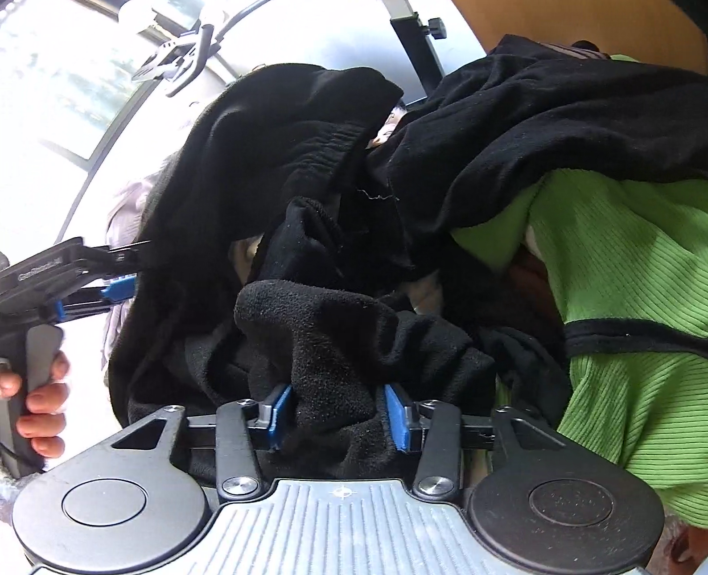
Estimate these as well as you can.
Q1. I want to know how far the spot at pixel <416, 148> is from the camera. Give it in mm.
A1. The spot at pixel <416, 148> sits about 180 mm away.

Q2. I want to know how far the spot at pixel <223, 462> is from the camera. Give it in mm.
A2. The spot at pixel <223, 462> sits about 61 mm away.

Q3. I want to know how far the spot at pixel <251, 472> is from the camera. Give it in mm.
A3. The spot at pixel <251, 472> sits about 58 mm away.

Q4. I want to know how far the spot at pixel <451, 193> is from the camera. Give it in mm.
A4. The spot at pixel <451, 193> sits about 170 mm away.

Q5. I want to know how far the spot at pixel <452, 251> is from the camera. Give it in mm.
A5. The spot at pixel <452, 251> sits about 198 mm away.

